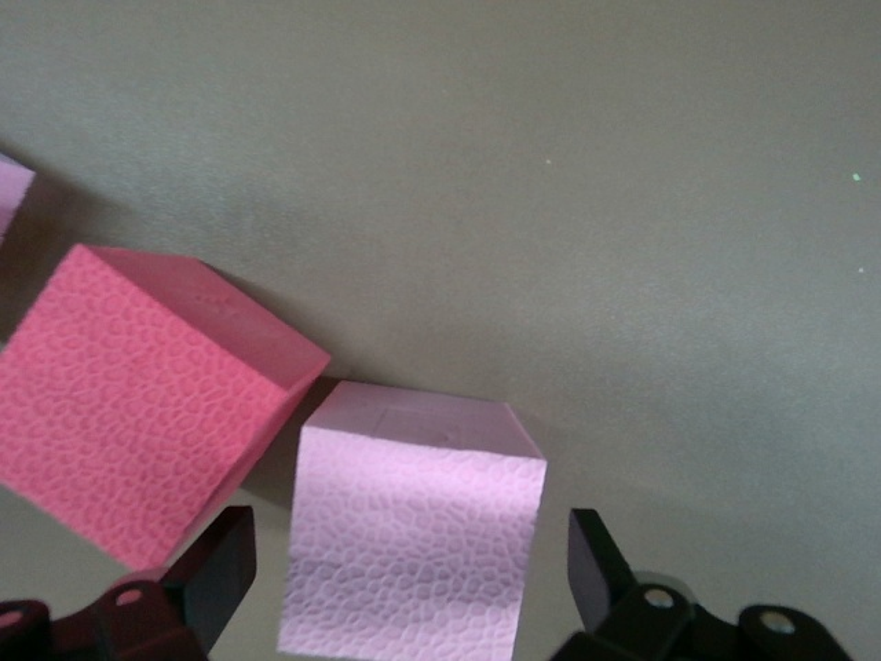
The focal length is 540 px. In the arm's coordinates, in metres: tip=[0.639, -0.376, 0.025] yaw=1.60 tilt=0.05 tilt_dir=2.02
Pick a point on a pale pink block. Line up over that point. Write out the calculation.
Pale pink block: at (17, 178)
Spot straight below the gripper: (411, 538)
Offset right in the picture: about -0.129 m
Offset up in the picture: about 0.117 m
Picture right, in the arm's axes = (cos(yaw), sin(yaw)) = (cos(1.60), sin(1.60)) = (-0.029, 1.000)
Picture up, in the arm's axes = (-sin(yaw), cos(yaw)) = (-1.000, -0.029)
Move = offset right * picture right + offset up * picture up = -0.129 * (-0.029, 1.000) + 0.117 * (-1.000, -0.029) = (-0.113, -0.132) m
Goal = tip + move = (0.639, -0.376) + (-0.113, -0.132) = (0.526, -0.508) m
Length of the move = sqrt((-0.113)^2 + (-0.132)^2) = 0.174 m
Lined up before moving (within 0.02 m)? 0.174 >= 0.02, so no
